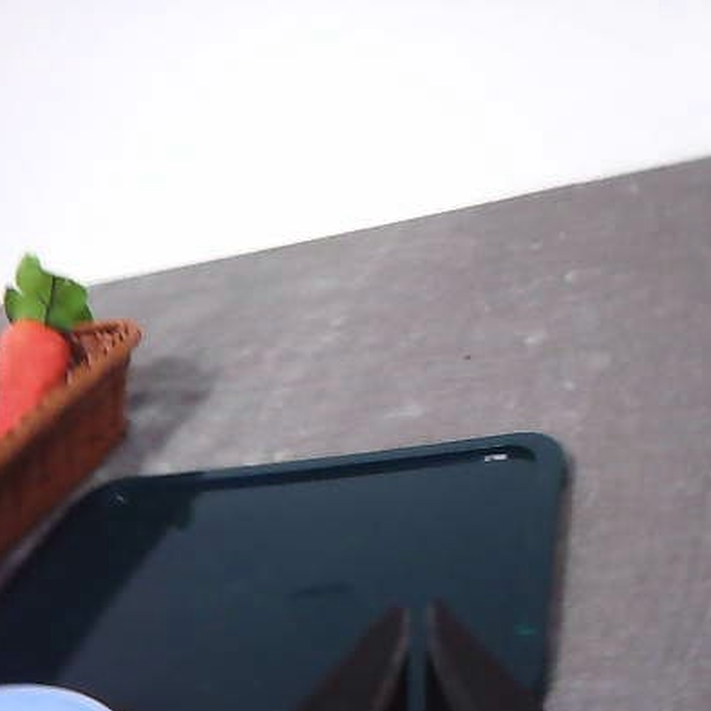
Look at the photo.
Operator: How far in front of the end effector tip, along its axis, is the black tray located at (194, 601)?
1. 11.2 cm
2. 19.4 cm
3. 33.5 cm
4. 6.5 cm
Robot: 2.
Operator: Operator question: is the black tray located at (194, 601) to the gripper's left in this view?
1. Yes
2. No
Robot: 1.
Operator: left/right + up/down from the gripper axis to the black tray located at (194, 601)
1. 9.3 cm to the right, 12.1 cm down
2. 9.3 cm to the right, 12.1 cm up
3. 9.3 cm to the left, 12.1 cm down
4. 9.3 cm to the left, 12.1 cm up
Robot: 3.
